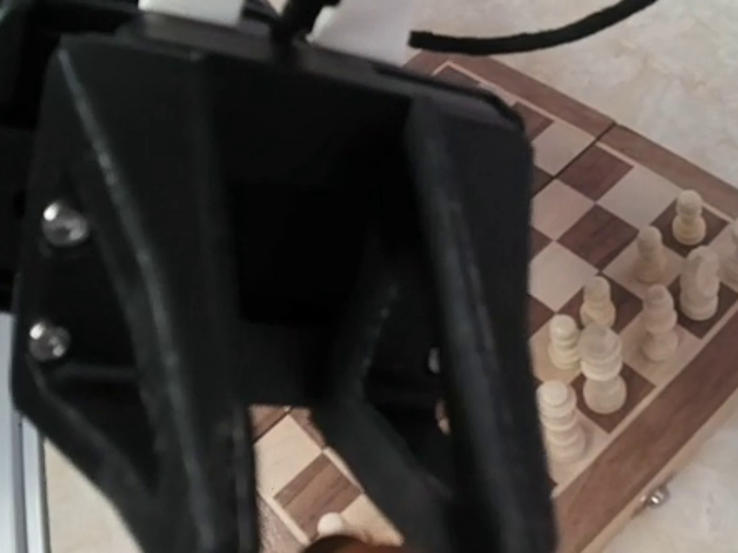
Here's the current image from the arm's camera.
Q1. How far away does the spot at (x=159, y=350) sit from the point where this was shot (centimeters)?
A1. 9.3 cm

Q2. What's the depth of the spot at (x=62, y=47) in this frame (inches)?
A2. 4.4 in

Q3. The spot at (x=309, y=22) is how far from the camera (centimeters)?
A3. 15.3 cm

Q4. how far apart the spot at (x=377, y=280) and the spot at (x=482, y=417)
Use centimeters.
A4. 4.7 cm

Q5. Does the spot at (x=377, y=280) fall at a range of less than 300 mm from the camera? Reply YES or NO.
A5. YES

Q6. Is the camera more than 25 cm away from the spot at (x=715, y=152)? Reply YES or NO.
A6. YES

